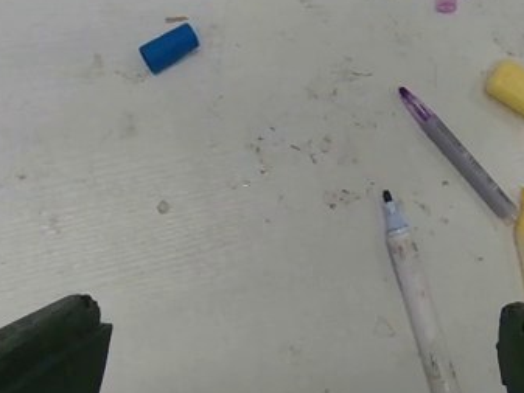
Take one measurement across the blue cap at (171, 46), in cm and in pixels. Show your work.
Physical span ≈ 3.3 cm
Opposite edges: (144, 63), (195, 33)
Apparent span = √((195 − 144)² + (63 − 33)²) = 59 px
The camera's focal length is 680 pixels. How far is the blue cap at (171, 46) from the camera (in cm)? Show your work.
Depth = focal length × physical span ÷ apparent span = 680 × 3.3 ÷ 59 = 38.0 cm
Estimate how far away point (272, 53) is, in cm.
39.7
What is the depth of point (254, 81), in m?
0.39
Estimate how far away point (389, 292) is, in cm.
39.4
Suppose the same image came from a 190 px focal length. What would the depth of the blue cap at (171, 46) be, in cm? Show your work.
Depth = focal length × physical span ÷ apparent span = 190 × 3.3 ÷ 59 = 10.6 cm
